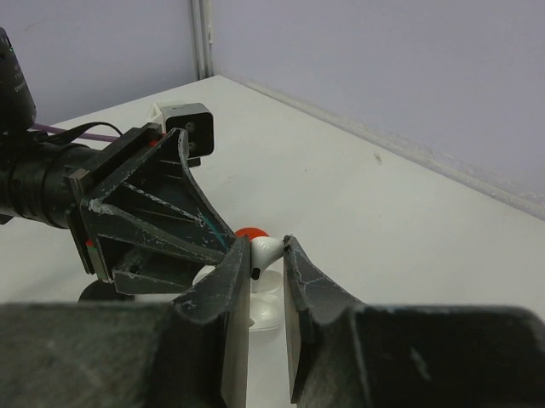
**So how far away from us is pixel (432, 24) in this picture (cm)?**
42.5 cm

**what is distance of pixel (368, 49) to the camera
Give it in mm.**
500 mm

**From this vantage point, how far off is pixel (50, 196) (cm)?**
19.9 cm

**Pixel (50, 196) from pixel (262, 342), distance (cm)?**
20.4 cm

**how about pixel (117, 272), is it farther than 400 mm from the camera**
No

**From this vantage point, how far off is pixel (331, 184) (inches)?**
18.7 in

